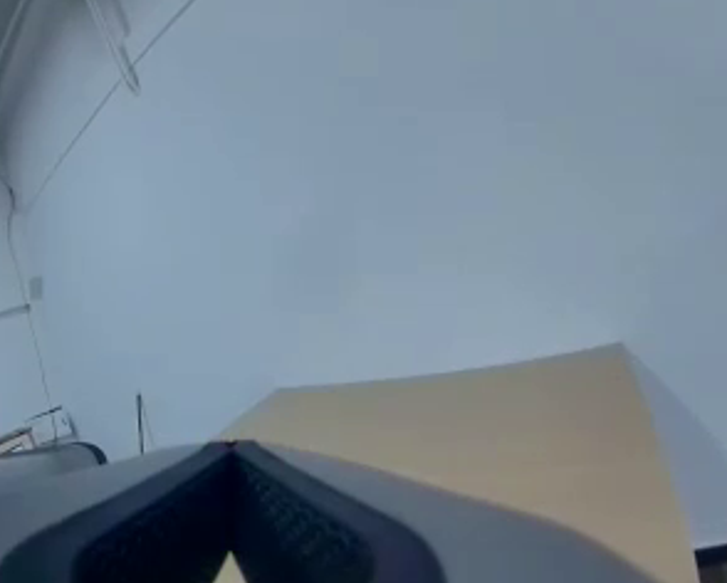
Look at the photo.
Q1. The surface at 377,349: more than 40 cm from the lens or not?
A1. yes

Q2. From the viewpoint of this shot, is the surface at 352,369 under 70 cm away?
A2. no

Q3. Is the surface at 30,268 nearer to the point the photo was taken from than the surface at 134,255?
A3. no

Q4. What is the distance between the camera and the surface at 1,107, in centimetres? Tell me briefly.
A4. About 154 cm.

